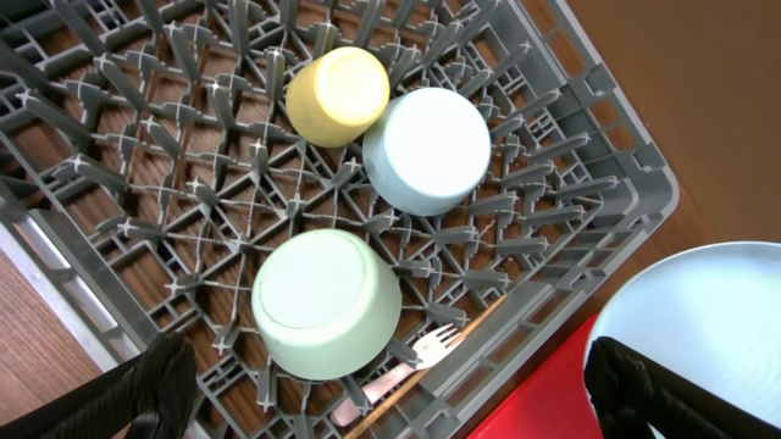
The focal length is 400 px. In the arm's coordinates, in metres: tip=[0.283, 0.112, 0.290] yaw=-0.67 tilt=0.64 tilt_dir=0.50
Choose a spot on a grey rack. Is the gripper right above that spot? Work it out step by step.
Grey rack: at (164, 178)
Spot straight below the gripper: (312, 299)
Error right in the image ≈ -0.126 m
Error up in the image ≈ 0.101 m
Image right, in the arm's axes = (cos(yaw), sin(yaw)) = (cos(-0.67), sin(-0.67)) = (0.784, -0.621)
Image up, in the arm's axes = (-sin(yaw), cos(yaw)) = (0.621, 0.784)
Move = error right * image right + error up * image up = -0.126 * (0.784, -0.621) + 0.101 * (0.621, 0.784) = (-0.036, 0.157) m
Goal = tip + move = (0.283, 0.112) + (-0.036, 0.157) = (0.247, 0.269) m
Distance to move = sqrt((-0.036)^2 + 0.157^2) = 0.161 m
Lined up (within 0.02 m)? 0.161 >= 0.02, so no
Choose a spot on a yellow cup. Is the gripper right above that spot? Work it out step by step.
Yellow cup: at (339, 87)
Spot straight below the gripper: (312, 299)
Error right in the image ≈ 0.012 m
Error up in the image ≈ 0.152 m
Image right, in the arm's axes = (cos(yaw), sin(yaw)) = (cos(-0.67), sin(-0.67)) = (0.784, -0.621)
Image up, in the arm's axes = (-sin(yaw), cos(yaw)) = (0.621, 0.784)
Move = error right * image right + error up * image up = 0.012 * (0.784, -0.621) + 0.152 * (0.621, 0.784) = (0.104, 0.112) m
Goal = tip + move = (0.283, 0.112) + (0.104, 0.112) = (0.387, 0.224) m
Distance to move = sqrt(0.104^2 + 0.112^2) = 0.153 m
Lined up (within 0.02 m)? 0.153 >= 0.02, so no
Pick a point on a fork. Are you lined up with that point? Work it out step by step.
Fork: at (437, 343)
Spot straight below the gripper: (312, 299)
Error right in the image ≈ 0.113 m
Error up in the image ≈ -0.042 m
Image right, in the arm's axes = (cos(yaw), sin(yaw)) = (cos(-0.67), sin(-0.67)) = (0.784, -0.621)
Image up, in the arm's axes = (-sin(yaw), cos(yaw)) = (0.621, 0.784)
Move = error right * image right + error up * image up = 0.113 * (0.784, -0.621) + (-0.042) * (0.621, 0.784) = (0.063, -0.103) m
Goal = tip + move = (0.283, 0.112) + (0.063, -0.103) = (0.346, 0.009) m
Distance to move = sqrt(0.063^2 + (-0.103)^2) = 0.121 m
Lined up (within 0.02 m)? 0.121 >= 0.02, so no
